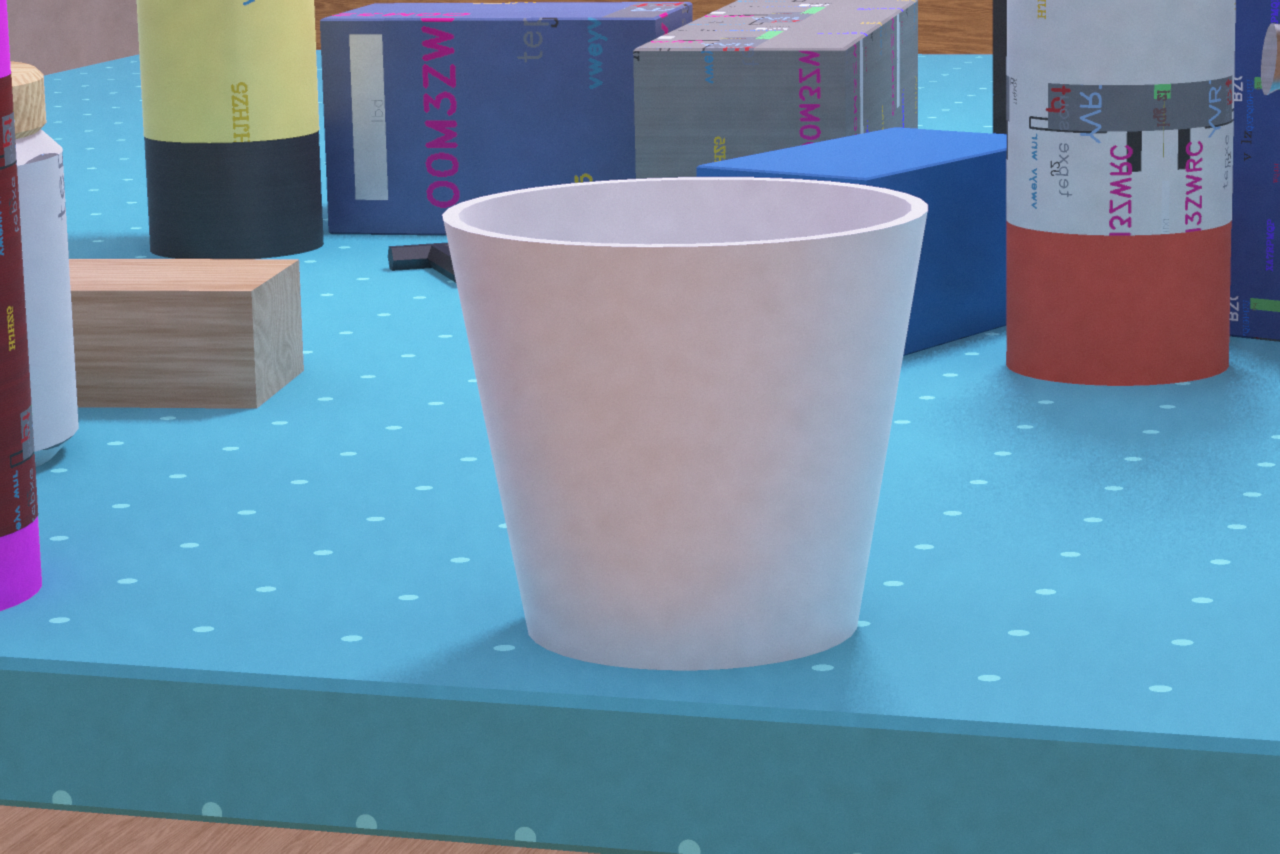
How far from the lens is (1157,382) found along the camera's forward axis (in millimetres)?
848

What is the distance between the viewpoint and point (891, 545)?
0.69m

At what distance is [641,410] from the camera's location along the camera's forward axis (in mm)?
578

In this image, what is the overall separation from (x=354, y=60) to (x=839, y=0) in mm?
205

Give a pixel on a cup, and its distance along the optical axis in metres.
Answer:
(688, 405), 0.576 metres

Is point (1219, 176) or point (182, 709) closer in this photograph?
point (182, 709)

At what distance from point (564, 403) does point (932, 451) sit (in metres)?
0.21

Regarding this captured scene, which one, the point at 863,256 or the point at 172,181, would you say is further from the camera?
the point at 172,181

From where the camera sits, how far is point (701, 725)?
57.4 centimetres

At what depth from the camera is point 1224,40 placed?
841 mm

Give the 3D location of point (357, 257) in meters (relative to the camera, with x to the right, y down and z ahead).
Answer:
(-0.096, -0.057, 1.089)

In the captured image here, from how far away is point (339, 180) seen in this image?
3.729ft

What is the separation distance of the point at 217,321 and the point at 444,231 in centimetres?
30.0

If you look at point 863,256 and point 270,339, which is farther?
point 270,339

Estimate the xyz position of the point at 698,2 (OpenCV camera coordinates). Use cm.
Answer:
(8.2, -59.7, 452.5)

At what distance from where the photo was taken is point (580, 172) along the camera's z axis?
1.12 metres

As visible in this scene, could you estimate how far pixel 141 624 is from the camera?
63.5cm

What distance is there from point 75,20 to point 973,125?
12.140 ft
